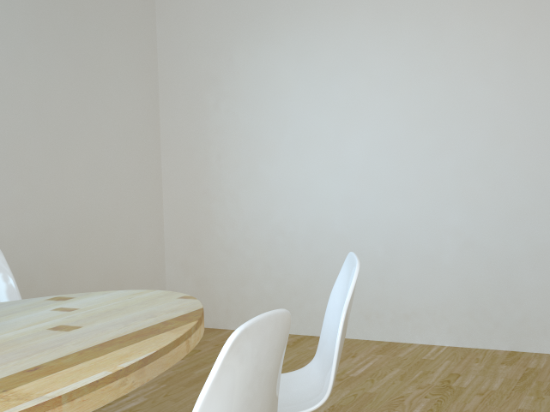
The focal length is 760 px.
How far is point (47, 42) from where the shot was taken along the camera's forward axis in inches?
184

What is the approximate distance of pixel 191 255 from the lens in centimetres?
563

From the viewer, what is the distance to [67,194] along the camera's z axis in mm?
4850

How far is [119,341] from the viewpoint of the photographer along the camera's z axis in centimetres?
214

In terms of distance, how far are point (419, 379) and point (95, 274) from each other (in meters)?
2.23

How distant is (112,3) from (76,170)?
1213 millimetres

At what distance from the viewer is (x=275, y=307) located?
5.32m

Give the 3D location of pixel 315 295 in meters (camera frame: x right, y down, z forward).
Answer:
(0.27, 0.60, 5.17)

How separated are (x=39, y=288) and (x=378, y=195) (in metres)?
2.17

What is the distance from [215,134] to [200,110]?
220 mm

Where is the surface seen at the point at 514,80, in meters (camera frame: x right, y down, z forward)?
(1.42, -0.75, 4.42)

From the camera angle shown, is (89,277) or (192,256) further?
(192,256)

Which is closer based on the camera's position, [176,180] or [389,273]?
[389,273]

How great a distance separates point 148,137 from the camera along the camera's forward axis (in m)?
5.56

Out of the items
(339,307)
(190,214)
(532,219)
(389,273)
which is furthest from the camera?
(190,214)

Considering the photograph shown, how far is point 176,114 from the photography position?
18.4 ft

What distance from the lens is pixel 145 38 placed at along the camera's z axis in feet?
18.1

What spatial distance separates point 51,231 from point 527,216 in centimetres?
287

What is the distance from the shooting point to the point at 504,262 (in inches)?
179

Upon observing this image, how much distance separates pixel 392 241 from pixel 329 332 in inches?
94.0

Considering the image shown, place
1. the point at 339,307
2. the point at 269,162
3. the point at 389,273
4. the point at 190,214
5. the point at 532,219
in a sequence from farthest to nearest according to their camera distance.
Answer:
1. the point at 190,214
2. the point at 269,162
3. the point at 389,273
4. the point at 532,219
5. the point at 339,307

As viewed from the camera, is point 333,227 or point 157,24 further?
point 157,24

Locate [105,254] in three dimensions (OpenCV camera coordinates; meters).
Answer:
(-1.13, 0.32, 5.16)
